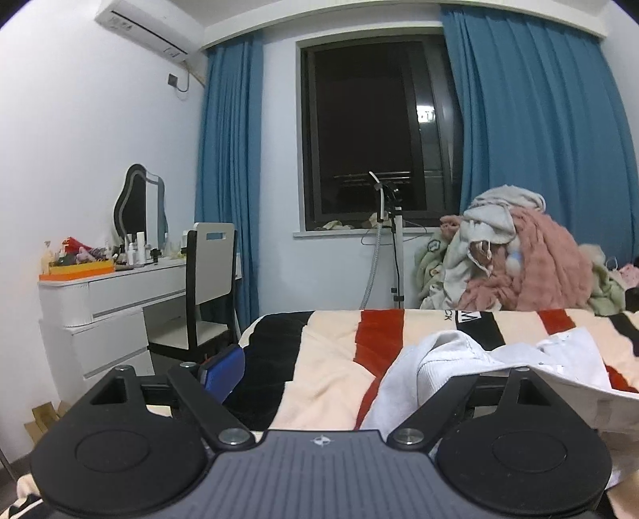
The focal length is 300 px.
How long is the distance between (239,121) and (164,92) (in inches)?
22.93

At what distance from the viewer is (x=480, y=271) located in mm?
1125

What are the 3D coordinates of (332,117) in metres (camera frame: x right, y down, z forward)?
(0.075, -1.074, 1.789)

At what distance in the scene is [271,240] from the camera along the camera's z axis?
1.958 metres

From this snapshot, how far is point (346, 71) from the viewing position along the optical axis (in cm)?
169.1

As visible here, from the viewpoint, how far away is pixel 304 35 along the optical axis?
5.255 feet

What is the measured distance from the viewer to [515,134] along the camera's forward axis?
130.0cm

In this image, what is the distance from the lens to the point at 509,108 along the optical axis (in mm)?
1274

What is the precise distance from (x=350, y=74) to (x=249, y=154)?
0.902 metres

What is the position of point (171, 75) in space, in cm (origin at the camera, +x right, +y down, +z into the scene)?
(-103.0, -139.2, 149.5)

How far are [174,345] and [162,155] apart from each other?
1183mm

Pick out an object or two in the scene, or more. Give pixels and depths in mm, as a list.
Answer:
- garment steamer stand (399, 256): 1392 mm
- chair (208, 288): 1329 mm
- white dressing table (119, 295): 989 mm

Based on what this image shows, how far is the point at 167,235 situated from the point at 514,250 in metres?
1.912

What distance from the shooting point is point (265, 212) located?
1.940 m

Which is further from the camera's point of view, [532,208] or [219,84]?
[219,84]

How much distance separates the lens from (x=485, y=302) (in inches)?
42.56

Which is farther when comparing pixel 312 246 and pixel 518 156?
pixel 312 246

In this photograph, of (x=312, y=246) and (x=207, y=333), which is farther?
(x=312, y=246)
